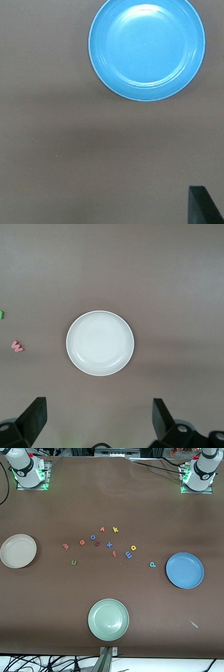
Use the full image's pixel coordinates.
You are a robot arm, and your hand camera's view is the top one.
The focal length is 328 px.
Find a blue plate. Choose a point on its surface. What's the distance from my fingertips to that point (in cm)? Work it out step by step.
Where the fingertips would meet: at (93, 193), depth ≈ 16.4 cm
Blue plate: at (146, 43), depth ≈ 57.0 cm
Ahead = object depth - fingertip depth = 57.0 - 16.4 = 40.6 cm
Right of the fingertips ≈ 6.8 cm
Down from the fingertips ≈ -10.9 cm
Total distance = sqrt(ahead^2 + right^2 + down^2) = sqrt(40.6^2 + 6.8^2 + (-10.9)^2) = 42.6 cm
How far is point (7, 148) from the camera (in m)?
0.60
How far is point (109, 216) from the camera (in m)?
0.63
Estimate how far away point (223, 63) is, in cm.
58.2
